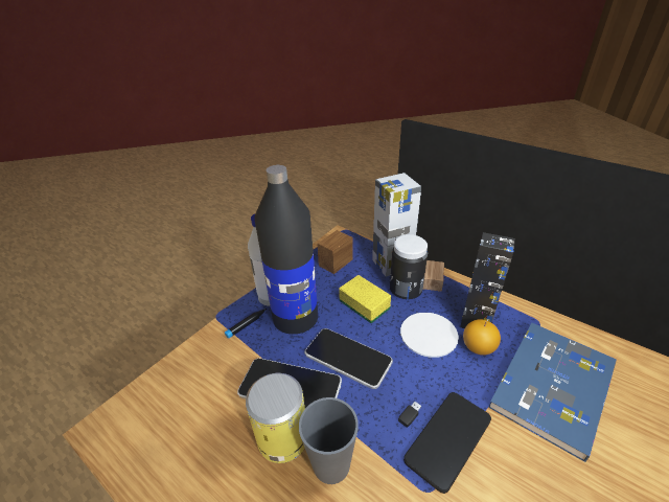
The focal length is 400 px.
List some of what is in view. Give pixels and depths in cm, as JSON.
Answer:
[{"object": "phone", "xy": [447, 441], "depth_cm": 56.2}, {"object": "block", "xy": [335, 251], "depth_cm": 83.5}, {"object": "box", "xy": [393, 215], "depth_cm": 76.5}, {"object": "cup", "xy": [329, 434], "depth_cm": 55.0}]

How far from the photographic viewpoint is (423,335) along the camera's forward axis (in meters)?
0.721

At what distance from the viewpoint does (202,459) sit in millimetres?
561

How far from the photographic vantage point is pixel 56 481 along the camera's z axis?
1197 millimetres

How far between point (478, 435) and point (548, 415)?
10.9 cm

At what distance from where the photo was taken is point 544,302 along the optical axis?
44.83 inches

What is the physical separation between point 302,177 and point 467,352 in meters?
2.194

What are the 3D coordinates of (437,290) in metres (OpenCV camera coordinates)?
(0.211, 0.080, 0.814)

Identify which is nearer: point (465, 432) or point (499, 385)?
point (465, 432)

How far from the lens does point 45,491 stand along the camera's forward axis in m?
1.177

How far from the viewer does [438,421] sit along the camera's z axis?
1.920ft

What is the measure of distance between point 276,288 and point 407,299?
0.277 m

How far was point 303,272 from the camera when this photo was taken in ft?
2.163

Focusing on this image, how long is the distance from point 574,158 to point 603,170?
0.213ft

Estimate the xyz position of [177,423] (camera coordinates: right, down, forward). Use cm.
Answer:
(-23.9, 26.2, 60.6)

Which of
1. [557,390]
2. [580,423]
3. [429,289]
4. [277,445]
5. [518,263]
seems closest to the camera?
[277,445]

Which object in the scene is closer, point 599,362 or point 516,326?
point 599,362

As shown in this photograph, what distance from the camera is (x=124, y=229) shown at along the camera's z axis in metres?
2.279
